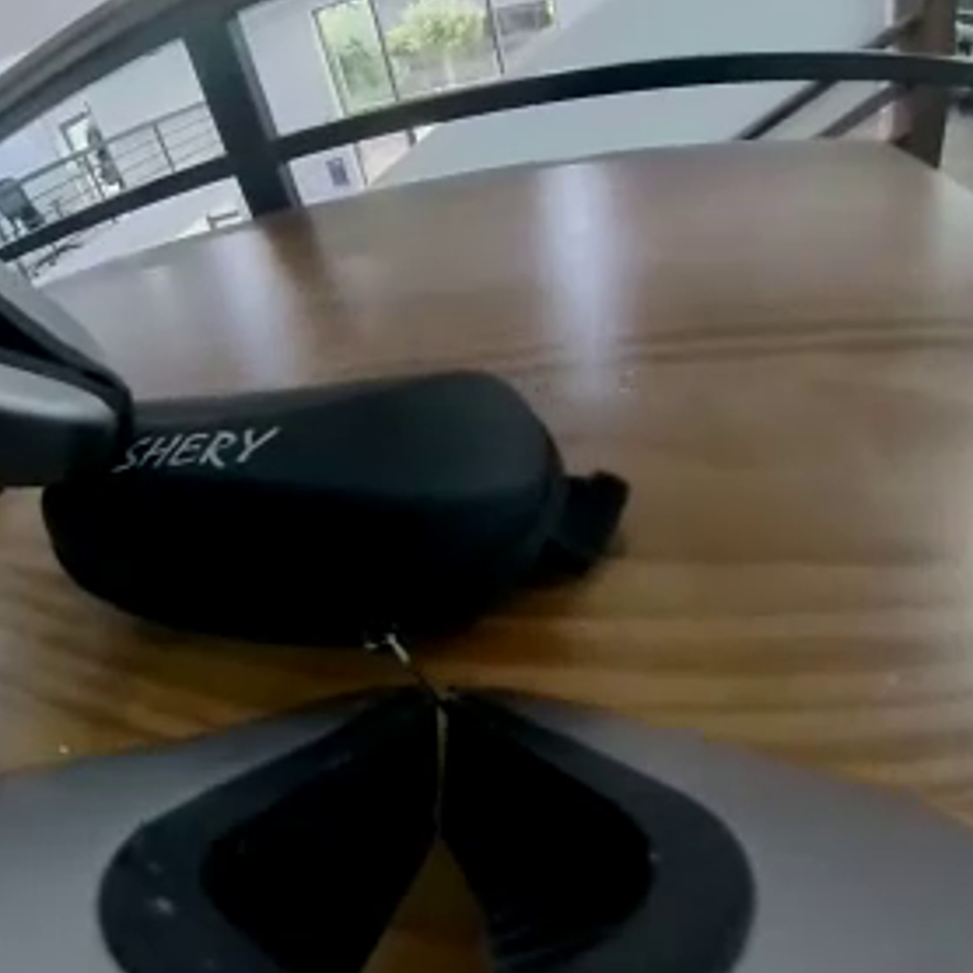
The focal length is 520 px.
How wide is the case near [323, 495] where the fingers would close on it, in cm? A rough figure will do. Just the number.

6

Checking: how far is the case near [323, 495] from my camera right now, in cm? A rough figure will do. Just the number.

11

